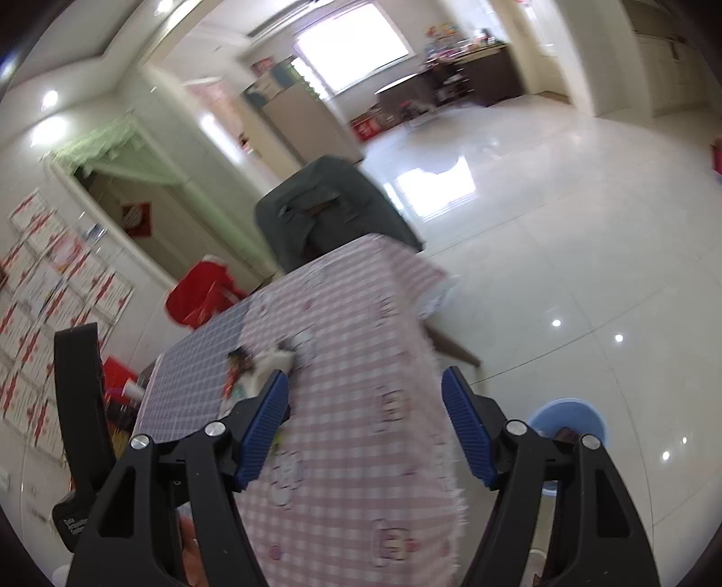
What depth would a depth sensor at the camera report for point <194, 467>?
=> 5.5 cm
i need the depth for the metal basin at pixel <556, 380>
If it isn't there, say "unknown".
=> unknown
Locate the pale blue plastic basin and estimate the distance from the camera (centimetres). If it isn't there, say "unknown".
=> <569, 418>, 54.2 cm
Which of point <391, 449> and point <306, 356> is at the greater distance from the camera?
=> Point <306, 356>
